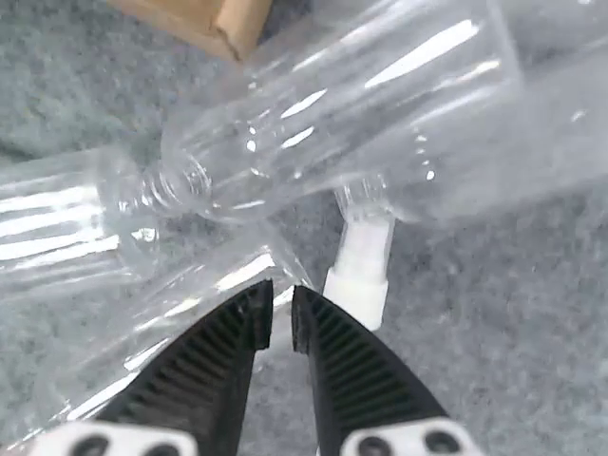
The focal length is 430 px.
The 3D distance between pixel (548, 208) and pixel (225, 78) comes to 12.9 centimeters.
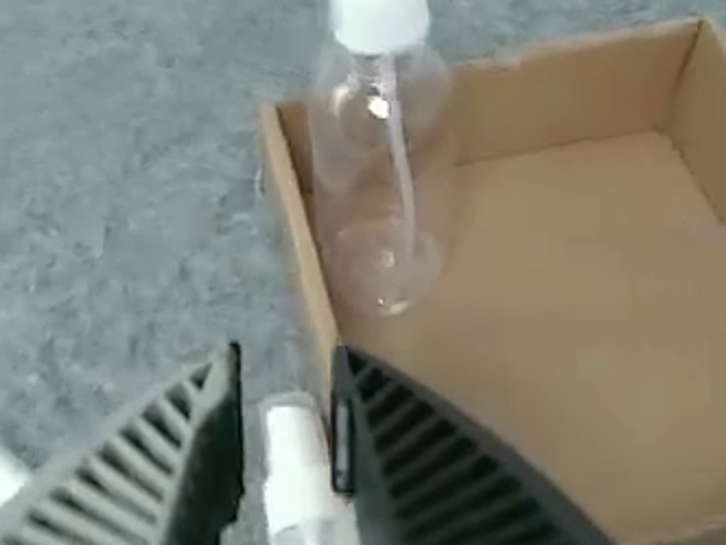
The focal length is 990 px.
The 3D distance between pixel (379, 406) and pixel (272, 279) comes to 23.8 centimeters.
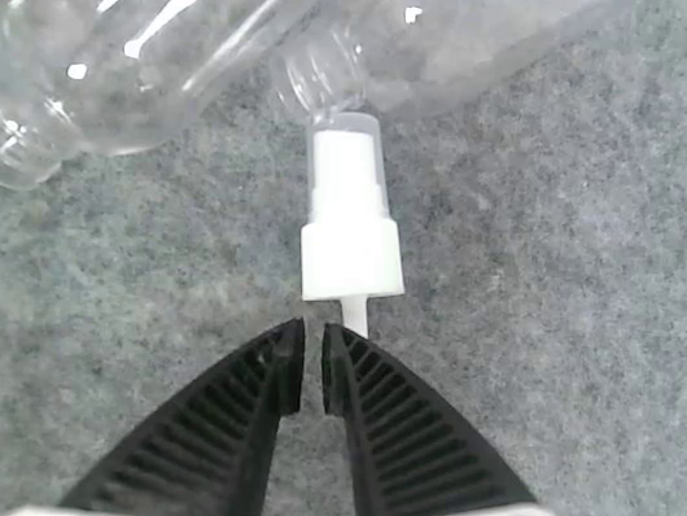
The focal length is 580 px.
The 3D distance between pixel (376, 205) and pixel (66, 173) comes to 7.3 centimeters.
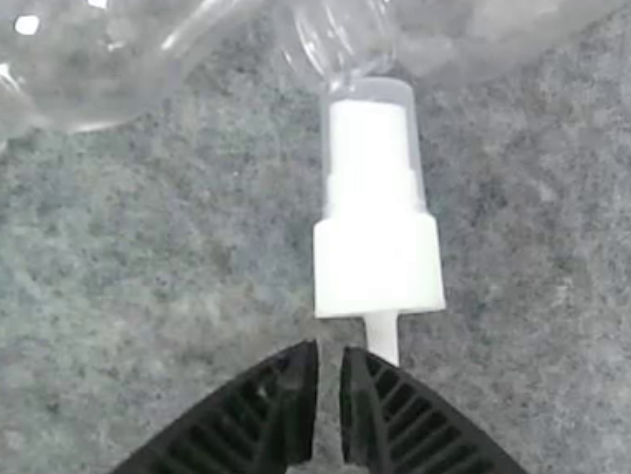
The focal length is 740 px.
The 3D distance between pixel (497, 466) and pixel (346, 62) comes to 9.0 centimeters.
